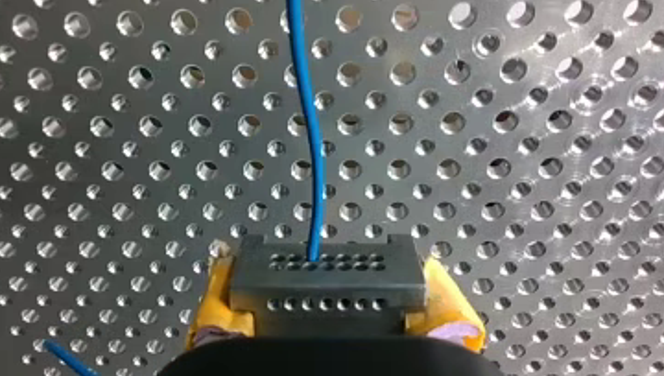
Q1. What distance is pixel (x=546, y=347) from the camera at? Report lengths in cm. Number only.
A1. 27.4

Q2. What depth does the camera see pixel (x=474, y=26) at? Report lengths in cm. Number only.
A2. 20.2

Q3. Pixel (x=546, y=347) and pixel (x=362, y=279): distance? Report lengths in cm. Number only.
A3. 19.2

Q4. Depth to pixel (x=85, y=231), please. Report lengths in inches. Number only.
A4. 9.8

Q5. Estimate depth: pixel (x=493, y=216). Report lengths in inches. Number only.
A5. 9.5

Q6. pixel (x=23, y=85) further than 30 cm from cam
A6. No.

